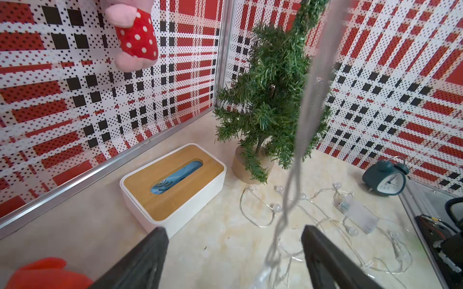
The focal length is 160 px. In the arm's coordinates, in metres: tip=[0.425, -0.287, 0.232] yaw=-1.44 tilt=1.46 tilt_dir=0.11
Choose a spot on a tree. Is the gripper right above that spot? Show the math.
Tree: at (266, 90)
Spot straight below the gripper: below the image
Gap right in the image ≈ 0.065 m
Gap up in the image ≈ 0.277 m
Image right, in the arm's axes = (cos(yaw), sin(yaw)) = (cos(-1.44), sin(-1.44)) = (0.130, -0.991)
Image up, in the arm's axes = (-sin(yaw), cos(yaw)) = (0.991, 0.130)
Move = gap right × image right + gap up × image up = 0.065 × (0.130, -0.991) + 0.277 × (0.991, 0.130) = (0.283, -0.028) m
Target = tip + move = (0.425, -0.287) + (0.283, -0.028) = (0.708, -0.315) m
Length of the move = √(0.283² + (-0.028)²) = 0.284 m
Lined up (within 0.02 m)? 0.284 ≥ 0.02, so no
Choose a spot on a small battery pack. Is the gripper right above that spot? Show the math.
Small battery pack: at (351, 207)
Spot straight below the gripper: below the image
Gap right in the image ≈ 0.330 m
Gap up in the image ≈ 0.206 m
Image right, in the arm's axes = (cos(yaw), sin(yaw)) = (cos(-1.44), sin(-1.44)) = (0.130, -0.991)
Image up, in the arm's axes = (-sin(yaw), cos(yaw)) = (0.991, 0.130)
Move = gap right × image right + gap up × image up = 0.330 × (0.130, -0.991) + 0.206 × (0.991, 0.130) = (0.247, -0.300) m
Target = tip + move = (0.425, -0.287) + (0.247, -0.300) = (0.672, -0.587) m
Length of the move = √(0.247² + (-0.300)²) = 0.389 m
Lined up (within 0.02 m)? 0.389 ≥ 0.02, so no
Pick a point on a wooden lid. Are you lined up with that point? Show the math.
Wooden lid: at (161, 205)
Spot straight below the gripper: below the image
Gap right in the image ≈ -0.099 m
Gap up in the image ≈ 0.122 m
Image right, in the arm's axes = (cos(yaw), sin(yaw)) = (cos(-1.44), sin(-1.44)) = (0.130, -0.991)
Image up, in the arm's axes = (-sin(yaw), cos(yaw)) = (0.991, 0.130)
Move = gap right × image right + gap up × image up = -0.099 × (0.130, -0.991) + 0.122 × (0.991, 0.130) = (0.108, 0.114) m
Target = tip + move = (0.425, -0.287) + (0.108, 0.114) = (0.533, -0.173) m
Length of the move = √(0.108² + 0.114²) = 0.157 m
Lined up (within 0.02 m)? 0.157 ≥ 0.02, so no
